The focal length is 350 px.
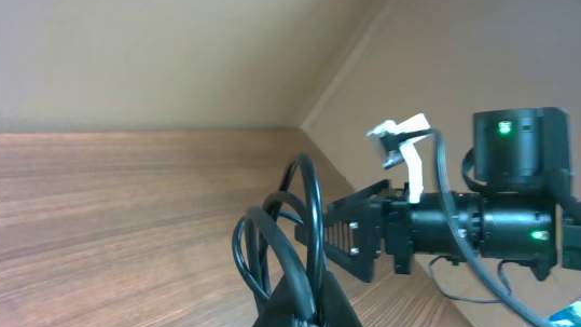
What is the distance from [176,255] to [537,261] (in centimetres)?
48.7

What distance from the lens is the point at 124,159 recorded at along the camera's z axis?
65.5cm

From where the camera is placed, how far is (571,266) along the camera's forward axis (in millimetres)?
233

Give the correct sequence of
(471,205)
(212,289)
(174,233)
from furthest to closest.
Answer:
(174,233) > (212,289) > (471,205)

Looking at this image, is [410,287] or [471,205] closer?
[471,205]

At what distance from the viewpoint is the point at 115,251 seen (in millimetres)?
518

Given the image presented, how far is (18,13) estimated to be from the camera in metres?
0.484

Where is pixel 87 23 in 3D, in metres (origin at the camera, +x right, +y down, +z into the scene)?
(-0.304, -0.211, 0.541)

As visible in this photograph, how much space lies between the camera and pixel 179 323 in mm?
489

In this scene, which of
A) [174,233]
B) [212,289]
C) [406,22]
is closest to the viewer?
[212,289]

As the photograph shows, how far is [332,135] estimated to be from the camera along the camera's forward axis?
105.3 cm

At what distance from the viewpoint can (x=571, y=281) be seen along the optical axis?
68.1 cm

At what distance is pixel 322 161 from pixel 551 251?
0.795 meters

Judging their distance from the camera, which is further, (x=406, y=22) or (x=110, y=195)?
(x=406, y=22)

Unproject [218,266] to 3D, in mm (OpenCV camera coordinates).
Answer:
(-119, 171, 590)

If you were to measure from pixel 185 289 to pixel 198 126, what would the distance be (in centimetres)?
42.4

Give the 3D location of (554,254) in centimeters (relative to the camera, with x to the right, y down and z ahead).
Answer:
(20.4, 7.0, 25.6)

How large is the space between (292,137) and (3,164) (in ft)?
2.209

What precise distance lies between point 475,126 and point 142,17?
1.761 ft

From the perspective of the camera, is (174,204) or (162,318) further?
(174,204)

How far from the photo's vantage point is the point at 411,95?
884 millimetres

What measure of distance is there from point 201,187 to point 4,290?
337 millimetres

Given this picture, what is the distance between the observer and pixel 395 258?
28.6 centimetres
